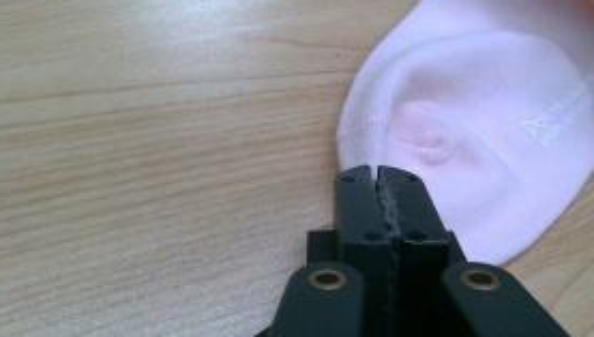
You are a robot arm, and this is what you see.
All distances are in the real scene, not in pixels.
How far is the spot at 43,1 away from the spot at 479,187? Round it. Close to 13 centimetres.
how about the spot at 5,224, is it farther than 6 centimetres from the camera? Yes.
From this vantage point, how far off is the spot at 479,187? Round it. That's 11 centimetres.
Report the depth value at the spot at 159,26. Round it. 14 centimetres from the camera.
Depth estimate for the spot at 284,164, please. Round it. Close to 12 centimetres.
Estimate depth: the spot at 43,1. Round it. The depth is 14 centimetres.
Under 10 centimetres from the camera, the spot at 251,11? No.
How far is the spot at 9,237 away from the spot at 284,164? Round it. Best guess: 6 centimetres.
